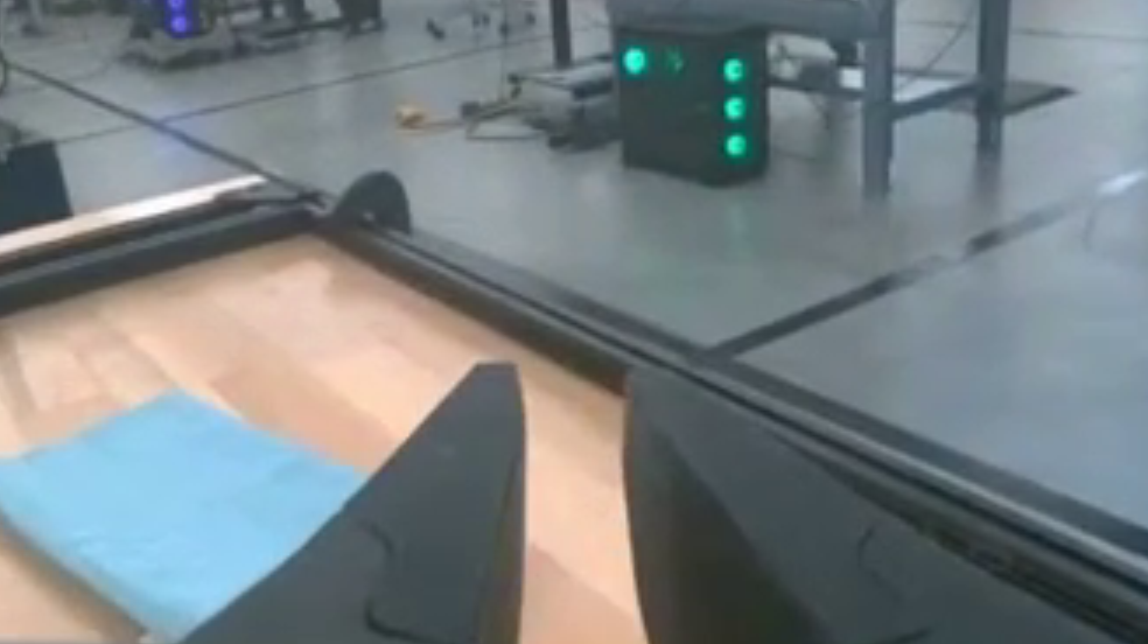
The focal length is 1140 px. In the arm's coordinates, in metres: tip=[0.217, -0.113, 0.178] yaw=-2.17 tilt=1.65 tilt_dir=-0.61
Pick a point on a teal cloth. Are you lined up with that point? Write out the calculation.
Teal cloth: pixel (173, 498)
Where the gripper would land if lowered vertically: below the image
Gap right in the image ~ -0.149 m
Gap up in the image ~ 0.322 m
Image right, in the arm's axes = (cos(yaw), sin(yaw)) = (cos(-2.17), sin(-2.17)) = (-0.564, -0.826)
Image up, in the arm's axes = (-sin(yaw), cos(yaw)) = (0.826, -0.564)
Move = gap right * image right + gap up * image up = -0.149 * (-0.564, -0.826) + 0.322 * (0.826, -0.564) = (0.350, -0.059) m
New position = tip + move = (0.217, -0.113) + (0.350, -0.059) = (0.567, -0.172) m
Distance to move = sqrt(0.350**2 + (-0.059)**2) = 0.355 m
Lined up (within 0.02 m)? 0.355 >= 0.02, so no
